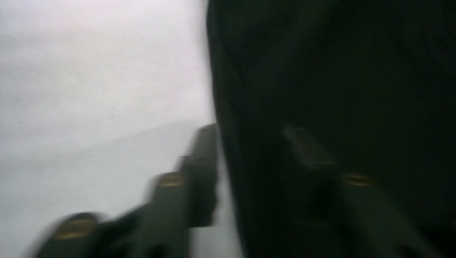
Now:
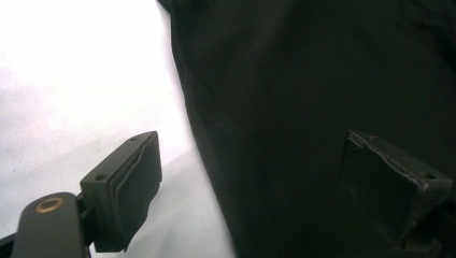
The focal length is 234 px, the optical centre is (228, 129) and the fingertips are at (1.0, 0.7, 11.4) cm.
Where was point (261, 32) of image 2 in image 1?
[301, 22]
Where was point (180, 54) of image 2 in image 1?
[214, 29]
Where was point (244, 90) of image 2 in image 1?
[275, 80]
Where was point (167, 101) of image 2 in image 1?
[192, 76]
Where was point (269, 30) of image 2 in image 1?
[308, 21]
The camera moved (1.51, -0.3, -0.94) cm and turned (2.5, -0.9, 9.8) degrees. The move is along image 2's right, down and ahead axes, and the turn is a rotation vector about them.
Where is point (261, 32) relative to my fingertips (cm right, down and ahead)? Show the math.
Match in image 1: (301, 22)
Lens distortion: small
Corrected for the turn = (301, 22) rotated by (-2.5, 0.9, -9.8) degrees = (285, 23)
Disparity in x = 285 − 261 = 24 px
Pixels from centre = 285 − 228 = 57 px
Depth = (focal length × move right − pixels from centre × move ahead) / disparity = (234 × 1.51 − 57 × (-0.94)) / 24 = (353.34 − (-53.58)) / 24 = 406.92 / 24 = 17.0 cm
Right of the camera = (x − centre x) × depth / focal length = (261 − 228) × 17.0 / 234 = 2.4 cm
Down from the camera = (y − centre y) × depth / focal length = (32 − 129) × 17.0 / 234 = -7.0 cm
Offset = (right, down, depth) − fingertips = (2.4, -7.0, 17.0) − (1.0, 0.7, 11.4) = (1.4, -7.7, 5.6) cm
Between the fingers? no
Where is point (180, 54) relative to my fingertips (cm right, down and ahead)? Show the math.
Match in image 1: (214, 29)
Lens distortion: small
Corrected for the turn = (214, 29) rotated by (-2.5, 0.9, -9.8) degrees = (202, 44)
Disparity in x = 202 − 180 = 22 px
Pixels from centre = 202 − 228 = -26 px
Depth = (focal length × move right − pixels from centre × move ahead) / disparity = (234 × 1.51 − (-26) × (-0.94)) / 22 = (353.34 − 24.44) / 22 = 328.9 / 22 = 14.9 cm
Right of the camera = (x − centre x) × depth / focal length = (180 − 228) × 14.9 / 234 = -3.1 cm
Down from the camera = (y − centre y) × depth / focal length = (54 − 129) × 14.9 / 234 = -4.8 cm
Offset = (right, down, depth) − fingertips = (-3.1, -4.8, 14.9) − (1.0, 0.7, 11.4) = (-4.1, -5.5, 3.5) cm
Between the fingers? no
